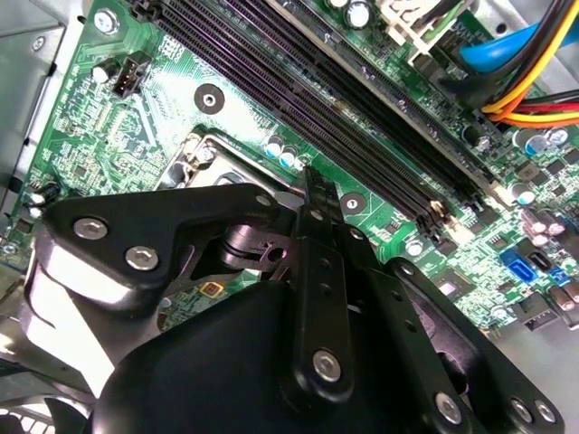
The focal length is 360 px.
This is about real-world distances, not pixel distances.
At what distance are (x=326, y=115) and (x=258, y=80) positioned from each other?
0.091ft

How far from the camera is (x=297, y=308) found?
0.254ft

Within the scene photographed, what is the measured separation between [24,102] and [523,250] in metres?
0.224

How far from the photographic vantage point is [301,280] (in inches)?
3.39

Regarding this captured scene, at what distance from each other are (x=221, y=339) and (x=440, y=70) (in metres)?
0.097

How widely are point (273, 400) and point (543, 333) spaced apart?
18.2 centimetres

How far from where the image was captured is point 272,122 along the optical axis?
0.143 m

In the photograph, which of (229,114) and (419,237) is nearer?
(229,114)

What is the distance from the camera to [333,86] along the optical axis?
129 millimetres

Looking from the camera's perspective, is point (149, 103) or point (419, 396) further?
point (149, 103)

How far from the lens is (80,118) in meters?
0.147

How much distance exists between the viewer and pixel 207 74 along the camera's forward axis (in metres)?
0.134

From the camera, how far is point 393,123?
0.134 metres

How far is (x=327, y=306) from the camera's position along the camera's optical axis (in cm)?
8.1

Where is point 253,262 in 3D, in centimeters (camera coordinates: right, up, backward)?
(-1.1, -1.6, -11.9)

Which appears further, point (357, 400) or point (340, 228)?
point (340, 228)

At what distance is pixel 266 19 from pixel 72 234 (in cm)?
9.1

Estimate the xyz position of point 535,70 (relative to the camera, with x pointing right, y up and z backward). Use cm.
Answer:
(6.0, 3.5, -8.6)

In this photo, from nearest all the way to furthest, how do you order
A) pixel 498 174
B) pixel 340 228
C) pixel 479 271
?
pixel 340 228
pixel 498 174
pixel 479 271

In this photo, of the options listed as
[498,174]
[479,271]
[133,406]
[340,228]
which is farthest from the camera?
[479,271]

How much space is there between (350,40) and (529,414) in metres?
0.118

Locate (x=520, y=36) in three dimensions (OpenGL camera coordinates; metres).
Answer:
(0.058, 0.045, -0.089)

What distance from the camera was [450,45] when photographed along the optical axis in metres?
0.107
